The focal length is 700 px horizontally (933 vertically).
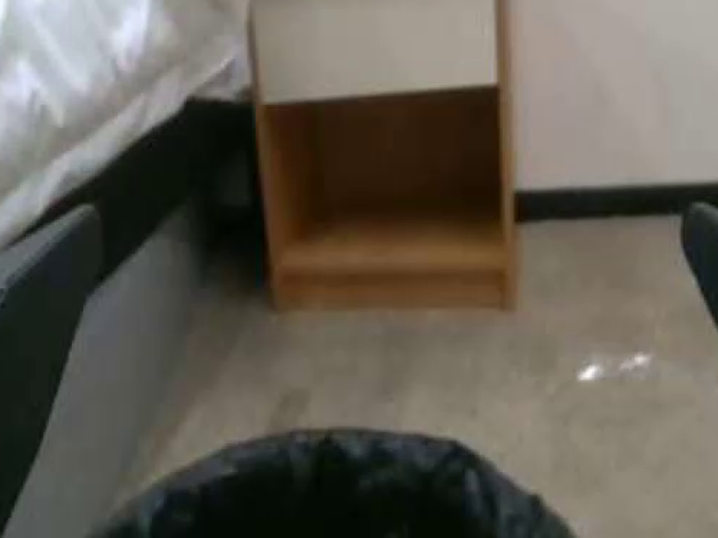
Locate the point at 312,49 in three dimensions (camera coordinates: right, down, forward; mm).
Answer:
(-72, -251, 1054)

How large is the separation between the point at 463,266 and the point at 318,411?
0.313m

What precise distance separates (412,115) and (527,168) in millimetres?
239

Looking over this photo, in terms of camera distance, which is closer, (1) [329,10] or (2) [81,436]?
(2) [81,436]

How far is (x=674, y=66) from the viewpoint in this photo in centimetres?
127.2

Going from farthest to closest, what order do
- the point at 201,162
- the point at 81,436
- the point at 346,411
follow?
the point at 201,162 > the point at 346,411 > the point at 81,436

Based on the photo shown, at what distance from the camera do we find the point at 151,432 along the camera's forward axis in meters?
0.944

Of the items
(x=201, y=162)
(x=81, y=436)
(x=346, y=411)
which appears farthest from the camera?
(x=201, y=162)

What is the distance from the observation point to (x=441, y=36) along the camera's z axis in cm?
101.2

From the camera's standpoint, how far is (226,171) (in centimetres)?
135.3

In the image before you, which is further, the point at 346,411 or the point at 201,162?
the point at 201,162

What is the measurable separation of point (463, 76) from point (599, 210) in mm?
477

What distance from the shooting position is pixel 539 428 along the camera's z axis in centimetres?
88.0

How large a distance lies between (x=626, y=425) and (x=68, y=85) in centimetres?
69.6

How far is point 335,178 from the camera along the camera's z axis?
55.65 inches

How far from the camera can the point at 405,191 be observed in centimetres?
138.7

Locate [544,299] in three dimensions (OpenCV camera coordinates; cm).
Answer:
(29.5, 3.4, 113.7)

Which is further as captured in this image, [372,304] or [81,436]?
[372,304]

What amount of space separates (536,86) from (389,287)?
0.434 m

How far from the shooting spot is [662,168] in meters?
1.324

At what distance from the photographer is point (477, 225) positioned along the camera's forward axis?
3.971 feet

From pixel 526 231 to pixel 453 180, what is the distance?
158 mm

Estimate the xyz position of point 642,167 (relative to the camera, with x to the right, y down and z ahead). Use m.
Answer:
(0.530, -0.145, 1.331)
